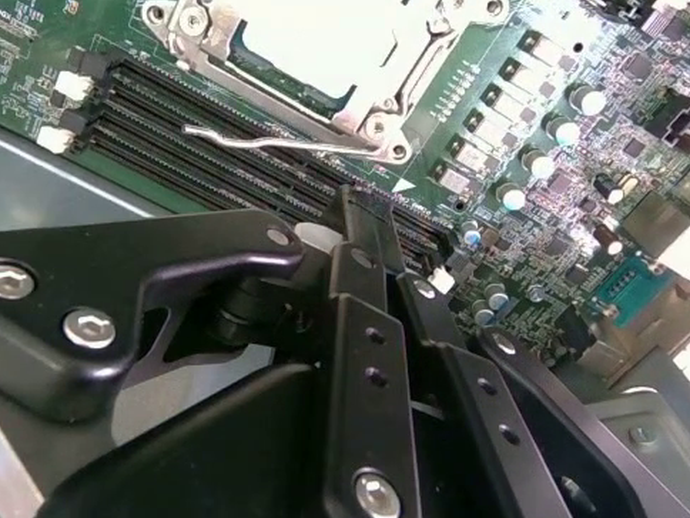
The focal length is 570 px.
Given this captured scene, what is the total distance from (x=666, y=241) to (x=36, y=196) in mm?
217

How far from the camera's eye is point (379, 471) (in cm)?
6.9

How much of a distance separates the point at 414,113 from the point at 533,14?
0.159 ft

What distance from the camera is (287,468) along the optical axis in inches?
2.83

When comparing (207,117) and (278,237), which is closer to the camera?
(278,237)

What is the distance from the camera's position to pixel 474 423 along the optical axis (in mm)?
87

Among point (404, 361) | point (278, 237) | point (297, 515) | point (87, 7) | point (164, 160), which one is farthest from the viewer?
point (164, 160)

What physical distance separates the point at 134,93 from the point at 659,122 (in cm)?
17.9

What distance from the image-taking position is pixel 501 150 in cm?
20.5

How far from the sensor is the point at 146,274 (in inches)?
3.40

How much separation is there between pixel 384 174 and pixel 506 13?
6.7 cm

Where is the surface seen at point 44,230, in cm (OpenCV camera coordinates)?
(-4.6, -0.4, 8.4)

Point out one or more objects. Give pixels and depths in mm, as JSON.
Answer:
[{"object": "cpu cover", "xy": [191, 19], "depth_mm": 176}]

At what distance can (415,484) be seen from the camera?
0.230 ft

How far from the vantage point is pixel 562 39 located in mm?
188

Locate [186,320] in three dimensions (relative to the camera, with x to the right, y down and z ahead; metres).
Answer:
(-0.031, 0.012, 0.108)

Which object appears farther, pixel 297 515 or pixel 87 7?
pixel 87 7

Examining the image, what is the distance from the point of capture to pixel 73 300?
74 millimetres
